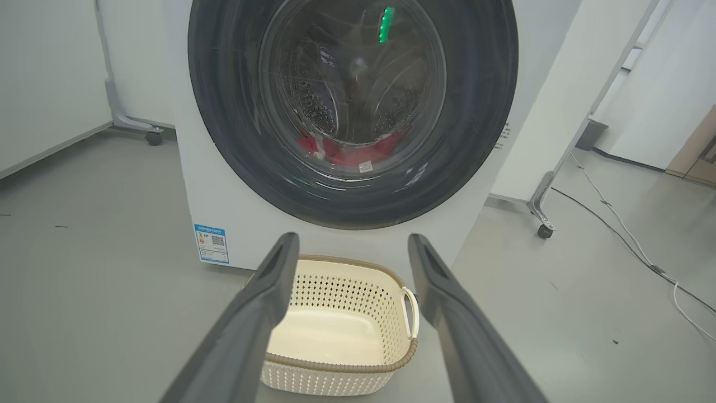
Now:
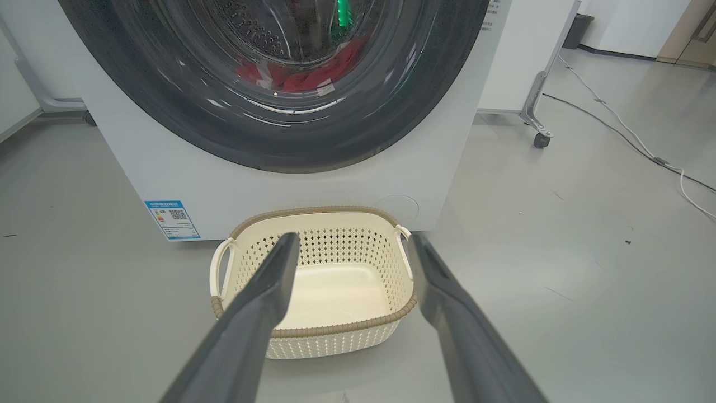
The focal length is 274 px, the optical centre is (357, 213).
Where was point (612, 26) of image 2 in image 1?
[625, 135]
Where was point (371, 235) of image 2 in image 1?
[378, 291]
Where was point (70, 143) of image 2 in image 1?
[130, 156]
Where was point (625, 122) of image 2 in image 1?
[627, 227]
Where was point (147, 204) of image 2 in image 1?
[196, 226]
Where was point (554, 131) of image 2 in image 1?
[557, 225]
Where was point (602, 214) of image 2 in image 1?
[594, 311]
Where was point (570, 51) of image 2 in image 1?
[583, 152]
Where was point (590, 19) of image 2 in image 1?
[605, 127]
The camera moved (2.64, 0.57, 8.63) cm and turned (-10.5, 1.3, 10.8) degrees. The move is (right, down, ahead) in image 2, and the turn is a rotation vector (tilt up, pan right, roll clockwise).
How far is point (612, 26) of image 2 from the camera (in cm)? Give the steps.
Match in image 1: (625, 135)
Lens distortion: too large to triangulate
Depth by eye ≈ 238.2 cm
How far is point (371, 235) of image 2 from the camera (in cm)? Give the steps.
Match in image 1: (378, 291)
Lens distortion: small
Without the rotation = (378, 291) rotated by (10.5, -1.3, -10.8) degrees = (380, 235)
Disparity in x = 380 - 371 = 9 px, too small to triangulate
Depth by eye ≈ 53.4 cm
